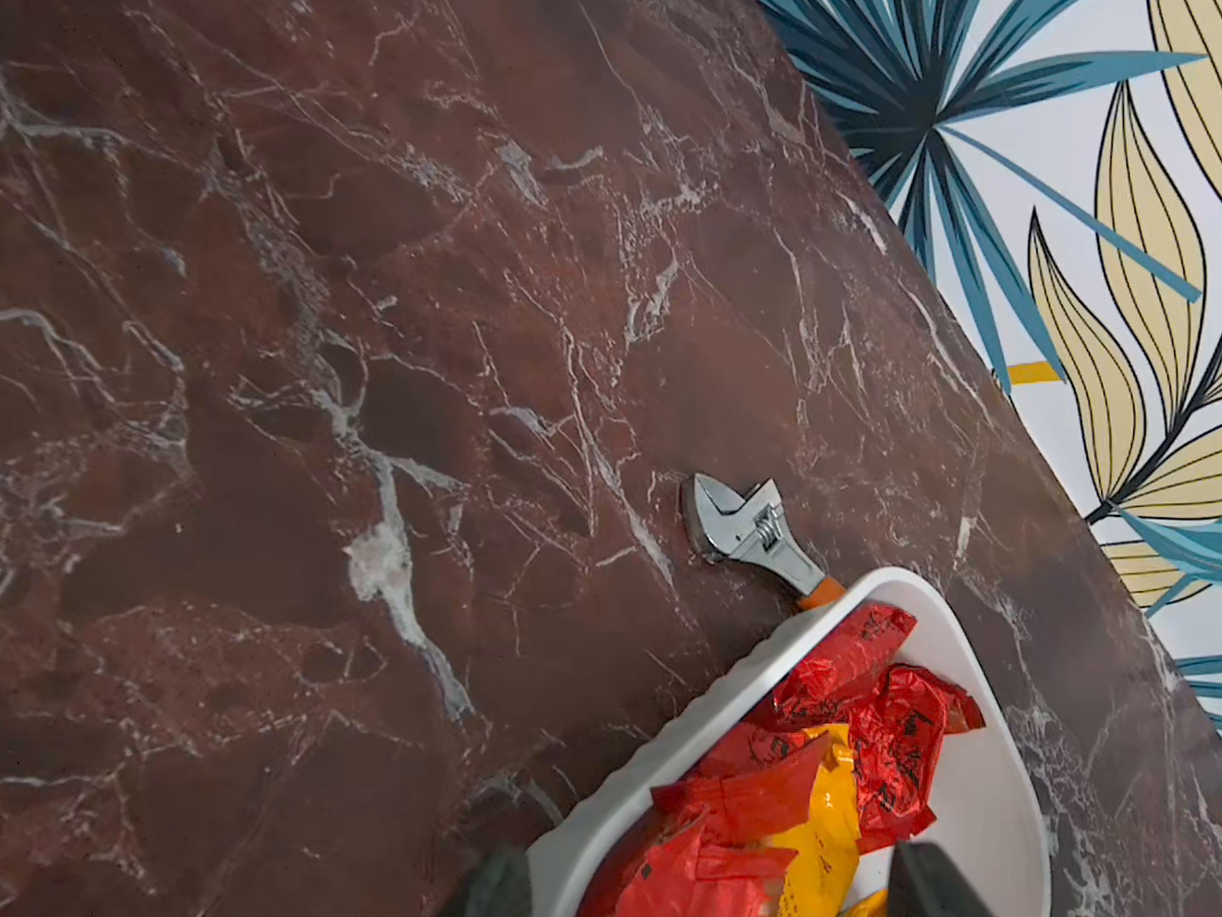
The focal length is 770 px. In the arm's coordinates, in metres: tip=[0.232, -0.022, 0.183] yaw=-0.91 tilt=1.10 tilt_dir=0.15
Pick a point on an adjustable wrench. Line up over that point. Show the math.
Adjustable wrench: pixel (746, 533)
Spot straight below the gripper: (271, 845)
Gap right in the image ≈ 0.172 m
Gap up in the image ≈ 0.117 m
Image right, in the arm's axes = (cos(yaw), sin(yaw)) = (cos(-0.91), sin(-0.91)) = (0.614, -0.790)
Image up, in the arm's axes = (-sin(yaw), cos(yaw)) = (0.790, 0.614)
Move = gap right × image right + gap up × image up = 0.172 × (0.614, -0.790) + 0.117 × (0.790, 0.614) = (0.198, -0.064) m
Target = tip + move = (0.232, -0.022) + (0.198, -0.064) = (0.430, -0.086) m
Distance to move = √(0.198² + (-0.064)²) = 0.208 m
Lined up before moving (within 0.02 m)? 0.208 ≥ 0.02, so no
